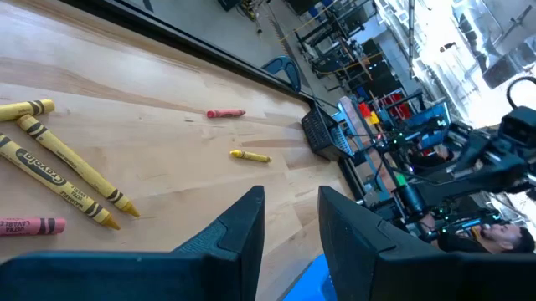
**Question:** Suppose someone pokes the pink crayon at [13, 226] so it slides left in the picture; does it go toward the centre or away from the centre of the frame?
A) toward the centre
B) away from the centre
**Answer:** B) away from the centre

**Question:** If the photo were a map with north at the top, would the pink crayon at [13, 226] be north of the yellow crayon at [30, 124]?
A) yes
B) no
**Answer:** B) no

**Question:** If a hook dragged the yellow crayon at [30, 124] horizontally until it reached the nearer side edge of the picture, would it move left or right?
A) left
B) right
**Answer:** A) left

**Question:** Rotate this image 180 degrees: would the yellow crayon at [30, 124] then appear higher than the pink crayon at [13, 226]?
A) no
B) yes
**Answer:** A) no

